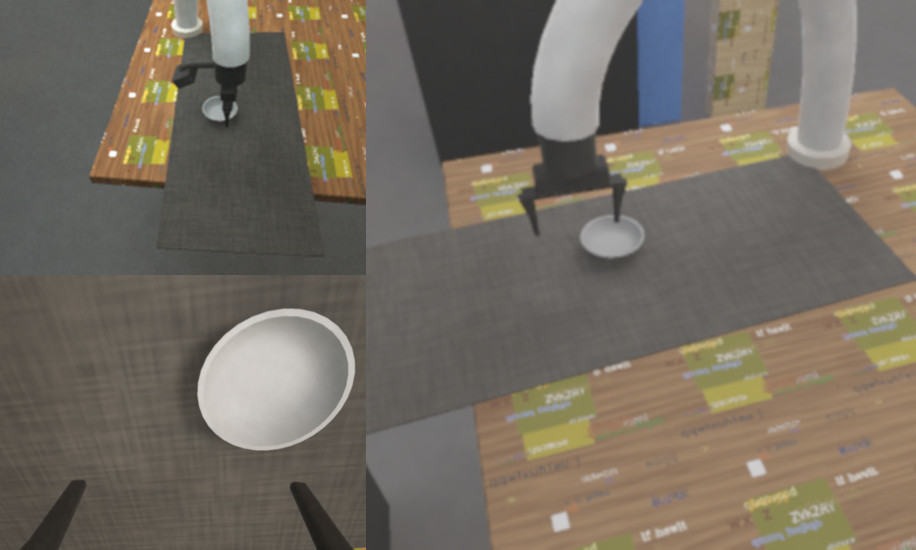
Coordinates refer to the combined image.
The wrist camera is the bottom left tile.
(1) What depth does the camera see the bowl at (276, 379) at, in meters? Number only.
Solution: 0.143
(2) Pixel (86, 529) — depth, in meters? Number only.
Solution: 0.221
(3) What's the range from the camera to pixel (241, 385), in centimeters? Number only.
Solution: 14.5
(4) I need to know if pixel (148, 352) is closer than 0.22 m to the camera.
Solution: Yes
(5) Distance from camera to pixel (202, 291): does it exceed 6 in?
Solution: No
